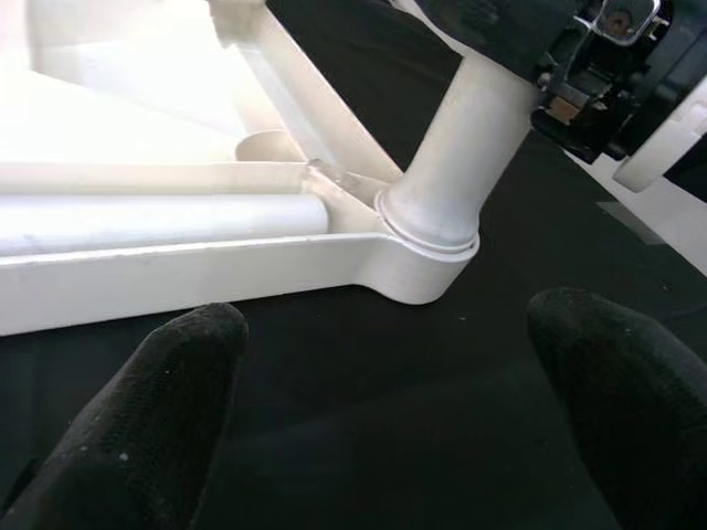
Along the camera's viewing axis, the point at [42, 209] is 15.9cm out.
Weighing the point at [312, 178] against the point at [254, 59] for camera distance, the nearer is the point at [312, 178].
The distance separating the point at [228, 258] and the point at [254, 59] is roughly 25.8cm.
